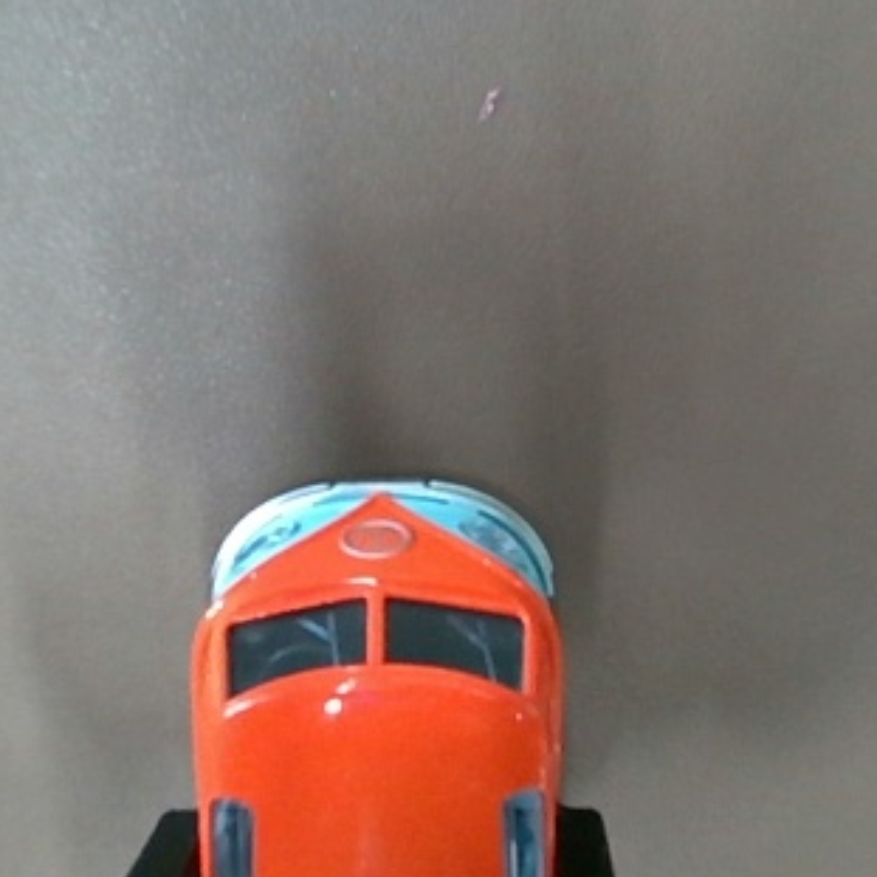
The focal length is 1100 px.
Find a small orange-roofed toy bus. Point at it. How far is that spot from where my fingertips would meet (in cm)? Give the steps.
Where the fingertips would meet: pixel (377, 865), depth ≈ 16.4 cm
Small orange-roofed toy bus: pixel (376, 649), depth ≈ 12.8 cm
Forward = object depth - fingertip depth = 12.8 - 16.4 = -3.6 cm
Right of the fingertips ≈ 0.2 cm
Down from the fingertips ≈ -3.9 cm
Distance = √(forward² + right² + down²) = √((-3.6)² + 0.2² + (-3.9)²) = 5.3 cm
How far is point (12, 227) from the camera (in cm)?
16.0
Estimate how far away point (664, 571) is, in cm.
17.9
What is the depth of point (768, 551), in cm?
17.9
